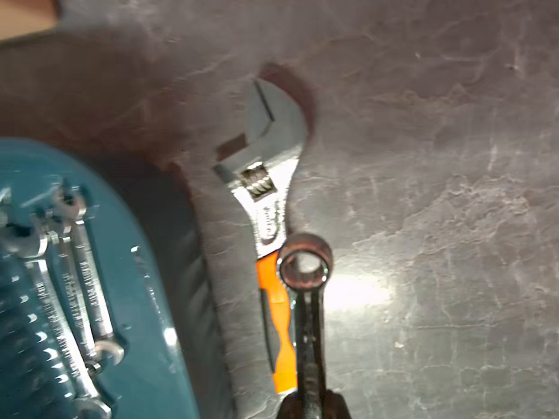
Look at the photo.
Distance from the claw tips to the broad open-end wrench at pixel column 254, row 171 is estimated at 4.5 inches.
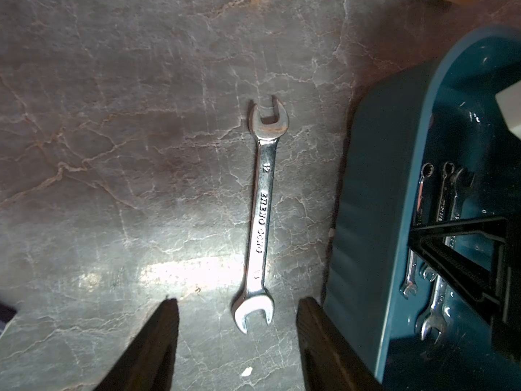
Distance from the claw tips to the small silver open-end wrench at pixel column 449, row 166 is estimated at 8.6 inches.
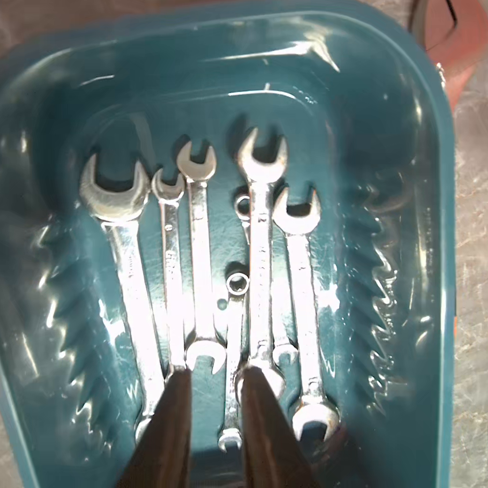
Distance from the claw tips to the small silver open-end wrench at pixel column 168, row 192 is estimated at 3.6 inches.
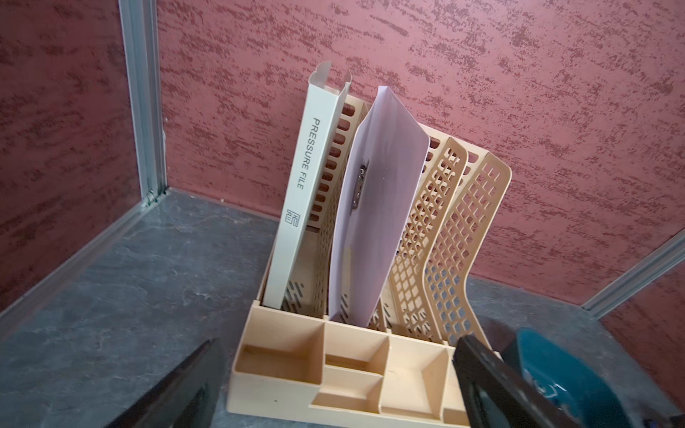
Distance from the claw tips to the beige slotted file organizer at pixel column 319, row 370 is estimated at 7.0 inches.
